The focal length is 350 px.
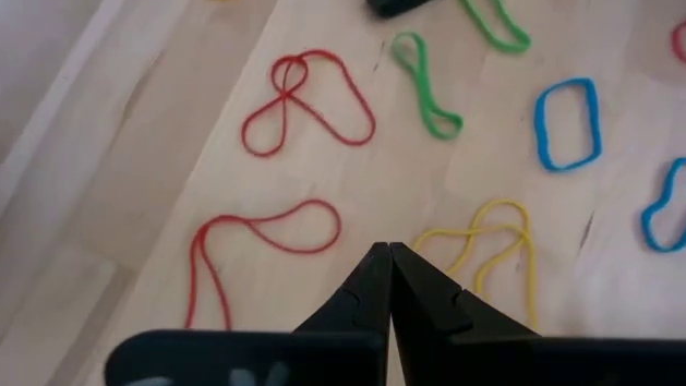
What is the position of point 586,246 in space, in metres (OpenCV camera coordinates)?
(0.152, 0.034, 0.218)

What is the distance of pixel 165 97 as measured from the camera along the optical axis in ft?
0.678

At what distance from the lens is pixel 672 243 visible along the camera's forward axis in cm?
22.5

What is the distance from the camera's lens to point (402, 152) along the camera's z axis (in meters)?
0.216

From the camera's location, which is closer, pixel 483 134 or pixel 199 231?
pixel 199 231

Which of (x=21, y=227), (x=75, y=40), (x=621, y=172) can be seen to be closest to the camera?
(x=21, y=227)

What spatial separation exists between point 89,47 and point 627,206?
0.348 metres

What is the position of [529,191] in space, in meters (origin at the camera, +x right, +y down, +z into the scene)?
(0.117, -0.001, 0.221)

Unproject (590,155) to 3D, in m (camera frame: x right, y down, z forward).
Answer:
(0.163, -0.025, 0.230)

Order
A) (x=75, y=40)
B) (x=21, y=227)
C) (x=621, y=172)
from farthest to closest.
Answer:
(x=621, y=172) → (x=75, y=40) → (x=21, y=227)

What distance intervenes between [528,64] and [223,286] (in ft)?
0.785

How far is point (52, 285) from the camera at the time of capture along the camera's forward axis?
0.600ft

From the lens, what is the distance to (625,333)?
0.692 ft

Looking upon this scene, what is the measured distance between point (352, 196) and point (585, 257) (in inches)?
5.91

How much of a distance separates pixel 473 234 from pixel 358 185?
0.249ft

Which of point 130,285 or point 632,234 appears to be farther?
point 632,234

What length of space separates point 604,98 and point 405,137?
5.73 inches

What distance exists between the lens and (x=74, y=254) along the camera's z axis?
0.612 feet

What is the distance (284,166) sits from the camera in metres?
0.207

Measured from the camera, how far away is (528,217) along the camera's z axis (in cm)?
21.7

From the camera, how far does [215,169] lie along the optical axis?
20.2 centimetres

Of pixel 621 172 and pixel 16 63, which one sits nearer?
pixel 16 63

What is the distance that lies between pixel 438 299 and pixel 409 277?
1.2cm
